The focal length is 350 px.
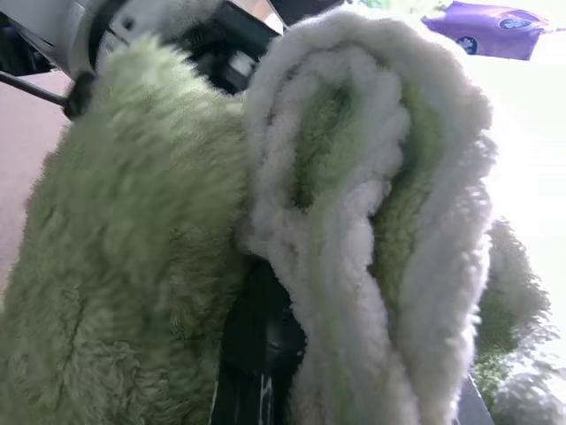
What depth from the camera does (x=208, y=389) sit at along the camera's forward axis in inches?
3.03

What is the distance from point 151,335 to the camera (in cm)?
7.3

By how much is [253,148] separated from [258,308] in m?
0.03

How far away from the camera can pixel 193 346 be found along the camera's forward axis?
7.6cm

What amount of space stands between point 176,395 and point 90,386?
1.8 cm

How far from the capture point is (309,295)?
61 millimetres

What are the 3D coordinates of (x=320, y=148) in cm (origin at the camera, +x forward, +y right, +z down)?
(6.5, 0.8, -1.2)

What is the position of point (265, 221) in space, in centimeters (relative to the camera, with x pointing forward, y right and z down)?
(6.6, -0.2, 0.2)

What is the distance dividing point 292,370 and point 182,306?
0.03 metres

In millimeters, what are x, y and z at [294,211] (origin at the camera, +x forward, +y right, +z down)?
(66, 3, 0)

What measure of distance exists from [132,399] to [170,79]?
2.61 inches

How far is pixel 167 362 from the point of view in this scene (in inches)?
2.92

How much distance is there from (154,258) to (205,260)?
1.1 cm

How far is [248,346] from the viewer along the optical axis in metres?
0.07

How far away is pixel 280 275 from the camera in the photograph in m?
0.07

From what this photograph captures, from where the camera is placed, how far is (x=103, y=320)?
7.0cm

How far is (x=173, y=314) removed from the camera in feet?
0.24
